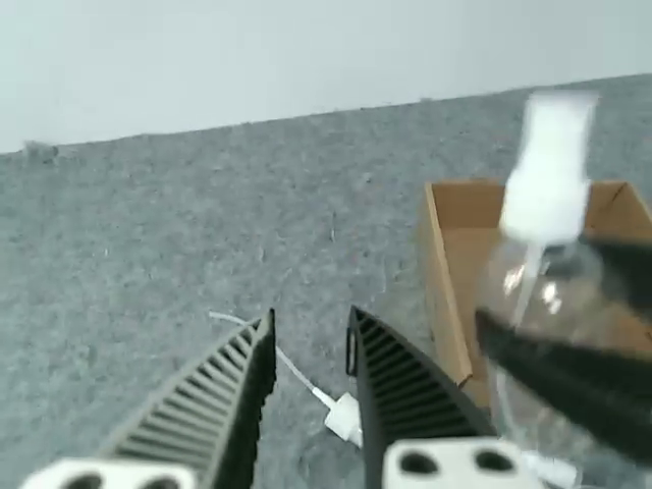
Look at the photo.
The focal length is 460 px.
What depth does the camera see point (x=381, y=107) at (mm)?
503 mm
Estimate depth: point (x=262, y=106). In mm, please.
479 mm
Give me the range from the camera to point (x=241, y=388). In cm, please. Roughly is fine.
9 cm
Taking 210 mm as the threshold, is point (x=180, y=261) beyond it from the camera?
yes
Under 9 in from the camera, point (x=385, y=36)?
no
